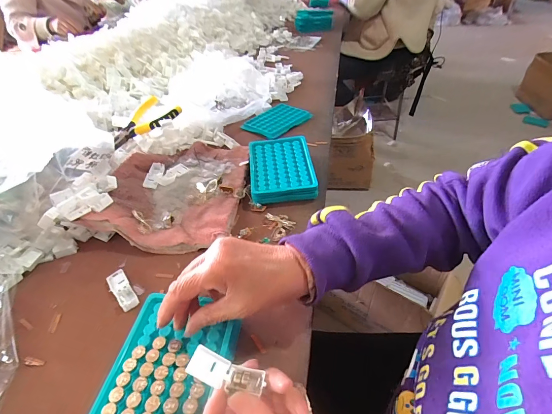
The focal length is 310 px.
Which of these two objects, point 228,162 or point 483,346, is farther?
point 228,162

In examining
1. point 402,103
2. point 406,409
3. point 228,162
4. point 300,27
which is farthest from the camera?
point 402,103

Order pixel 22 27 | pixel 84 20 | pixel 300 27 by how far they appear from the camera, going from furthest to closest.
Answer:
pixel 84 20 → pixel 22 27 → pixel 300 27

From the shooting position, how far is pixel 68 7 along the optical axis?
1.549m

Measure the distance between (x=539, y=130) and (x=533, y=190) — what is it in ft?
7.417

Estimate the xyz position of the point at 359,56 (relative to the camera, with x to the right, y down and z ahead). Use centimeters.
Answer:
(41.3, -74.5, 154.6)

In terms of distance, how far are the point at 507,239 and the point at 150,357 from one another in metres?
0.313

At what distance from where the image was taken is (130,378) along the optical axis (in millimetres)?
261

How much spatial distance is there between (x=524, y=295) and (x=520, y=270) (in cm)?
1.8

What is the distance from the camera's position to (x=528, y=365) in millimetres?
184

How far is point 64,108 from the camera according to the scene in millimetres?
604

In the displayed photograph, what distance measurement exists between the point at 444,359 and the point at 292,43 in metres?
1.078

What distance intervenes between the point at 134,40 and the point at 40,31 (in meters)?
0.930

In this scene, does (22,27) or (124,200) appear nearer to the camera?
(124,200)

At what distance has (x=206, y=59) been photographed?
2.646 feet

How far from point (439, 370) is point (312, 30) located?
1.257m

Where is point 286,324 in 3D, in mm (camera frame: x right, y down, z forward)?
(11, 121, 321)

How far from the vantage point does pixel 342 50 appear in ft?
5.007

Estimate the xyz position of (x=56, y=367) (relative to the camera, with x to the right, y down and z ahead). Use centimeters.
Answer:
(-21.2, 15.4, 30.1)

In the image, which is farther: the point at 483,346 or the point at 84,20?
the point at 84,20

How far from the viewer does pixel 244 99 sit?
2.291 ft

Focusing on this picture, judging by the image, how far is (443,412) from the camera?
224mm

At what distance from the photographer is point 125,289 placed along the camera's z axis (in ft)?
1.168
